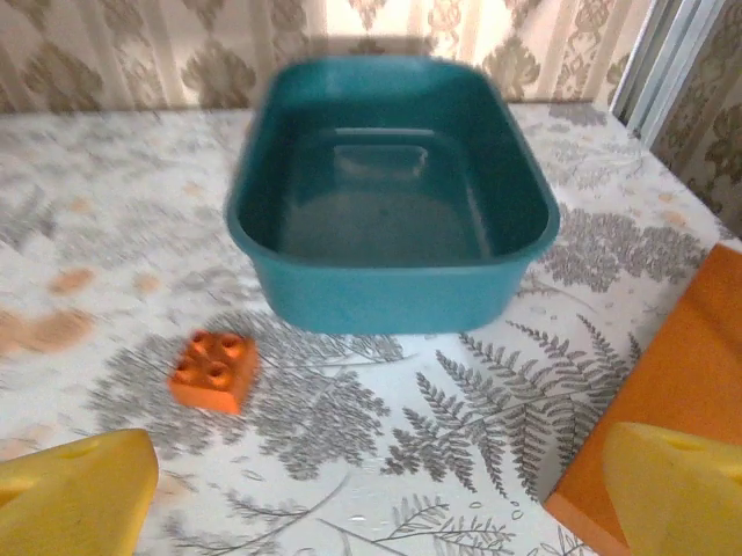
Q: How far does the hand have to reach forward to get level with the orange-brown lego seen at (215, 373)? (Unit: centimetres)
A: About 9.9 cm, forward only.
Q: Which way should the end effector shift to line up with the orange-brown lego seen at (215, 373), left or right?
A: Left!
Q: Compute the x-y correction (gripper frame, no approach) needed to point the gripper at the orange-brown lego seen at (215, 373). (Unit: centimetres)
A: Move the gripper 7.3 cm left and 5.5 cm down.
